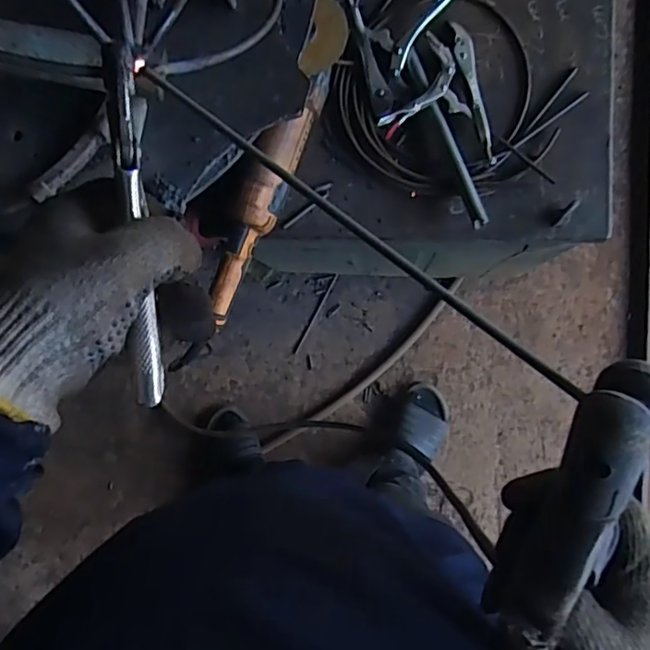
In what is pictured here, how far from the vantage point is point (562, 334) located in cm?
121.6

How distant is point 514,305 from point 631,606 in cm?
99.0

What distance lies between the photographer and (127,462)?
1221mm

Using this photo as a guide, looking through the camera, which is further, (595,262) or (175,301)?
(595,262)

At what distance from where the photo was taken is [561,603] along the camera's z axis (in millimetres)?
225

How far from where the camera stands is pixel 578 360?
120.7 cm

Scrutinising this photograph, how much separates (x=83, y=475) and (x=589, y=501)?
1.233 m

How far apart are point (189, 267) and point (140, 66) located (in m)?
0.100

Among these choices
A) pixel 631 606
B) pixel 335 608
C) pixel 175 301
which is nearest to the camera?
pixel 335 608

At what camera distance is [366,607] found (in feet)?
0.822

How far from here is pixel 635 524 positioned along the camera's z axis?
0.285 m

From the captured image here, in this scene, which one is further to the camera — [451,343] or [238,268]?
[451,343]

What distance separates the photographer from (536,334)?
121.9 centimetres

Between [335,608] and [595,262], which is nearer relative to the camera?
[335,608]

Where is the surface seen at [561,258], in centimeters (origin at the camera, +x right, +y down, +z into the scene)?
(49.2, -13.7, 122.2)

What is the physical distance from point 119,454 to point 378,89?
0.908 metres

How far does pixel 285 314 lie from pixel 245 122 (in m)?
0.861

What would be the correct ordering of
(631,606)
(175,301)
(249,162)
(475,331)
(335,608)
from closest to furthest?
(335,608), (631,606), (175,301), (249,162), (475,331)

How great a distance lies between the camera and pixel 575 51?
2.314 feet

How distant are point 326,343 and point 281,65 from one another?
2.848ft

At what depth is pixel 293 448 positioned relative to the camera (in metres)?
1.229

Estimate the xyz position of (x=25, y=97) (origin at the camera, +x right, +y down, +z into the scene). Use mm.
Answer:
(-212, -161, 416)

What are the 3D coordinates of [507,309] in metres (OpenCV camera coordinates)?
(0.378, -0.032, 1.219)
